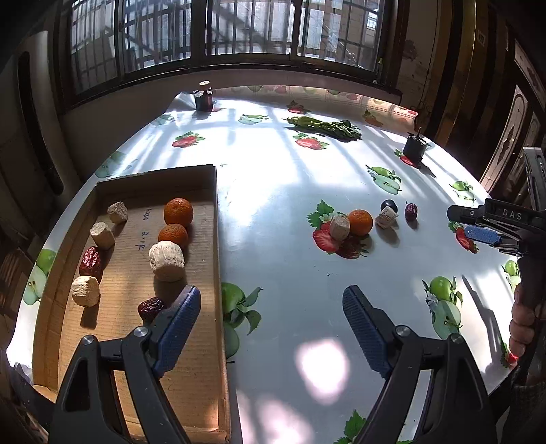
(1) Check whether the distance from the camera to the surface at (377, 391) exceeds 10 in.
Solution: No.
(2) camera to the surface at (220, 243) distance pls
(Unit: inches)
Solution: 8.9 in.
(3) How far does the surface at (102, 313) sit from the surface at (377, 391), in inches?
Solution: 10.7 in.
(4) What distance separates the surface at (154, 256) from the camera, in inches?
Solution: 6.6 in.
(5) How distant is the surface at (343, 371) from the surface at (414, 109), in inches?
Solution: 66.4 in.
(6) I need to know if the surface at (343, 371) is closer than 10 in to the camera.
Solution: Yes.
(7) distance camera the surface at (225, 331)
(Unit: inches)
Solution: 6.4 in.
